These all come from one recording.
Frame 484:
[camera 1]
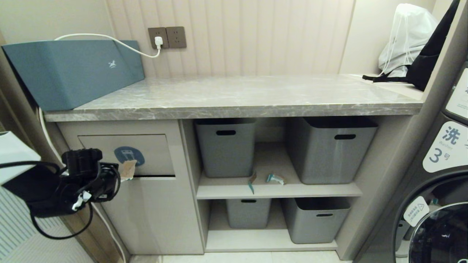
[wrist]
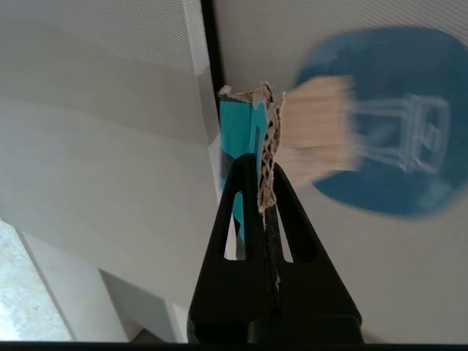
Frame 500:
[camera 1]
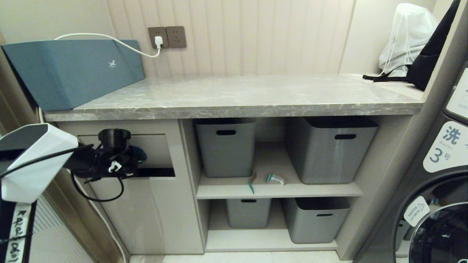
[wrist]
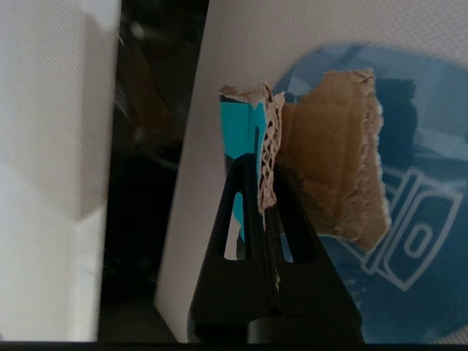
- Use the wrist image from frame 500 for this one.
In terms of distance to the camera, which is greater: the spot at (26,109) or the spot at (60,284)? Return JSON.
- {"value": "spot at (60,284)"}
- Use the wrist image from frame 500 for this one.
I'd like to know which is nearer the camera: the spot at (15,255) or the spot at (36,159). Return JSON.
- {"value": "spot at (36,159)"}
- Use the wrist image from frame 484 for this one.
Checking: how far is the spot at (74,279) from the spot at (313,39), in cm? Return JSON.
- {"value_cm": 70.7}
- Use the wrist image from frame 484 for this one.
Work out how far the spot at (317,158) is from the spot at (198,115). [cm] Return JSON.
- {"value_cm": 7.5}
